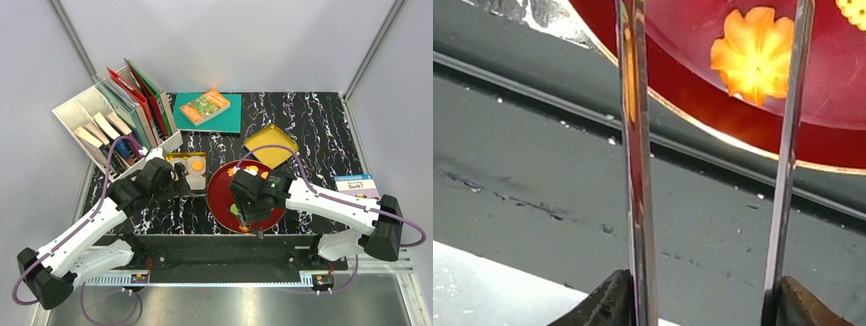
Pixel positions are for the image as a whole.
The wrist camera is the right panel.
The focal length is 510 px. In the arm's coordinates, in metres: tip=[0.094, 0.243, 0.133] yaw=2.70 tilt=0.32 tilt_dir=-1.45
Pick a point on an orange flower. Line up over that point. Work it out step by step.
Orange flower: pixel (752, 51)
Where the gripper would land: (744, 138)
Offset right in the picture ≈ 0.001 m
Offset up in the picture ≈ 0.036 m
Picture right, in the arm's axes = (cos(yaw), sin(yaw)) = (cos(2.70), sin(2.70)) = (-0.904, 0.427)
Picture up, in the arm's axes = (-sin(yaw), cos(yaw)) = (-0.427, -0.904)
Move = offset right × picture right + offset up × picture up = 0.001 × (-0.904, 0.427) + 0.036 × (-0.427, -0.904) = (-0.016, -0.032) m
New position = tip + move = (0.094, 0.243) + (-0.016, -0.032) = (0.078, 0.211) m
Length of the move = √((-0.016)² + (-0.032)²) = 0.036 m
Lined up before moving (within 0.02 m)? 0.036 ≥ 0.02, so no
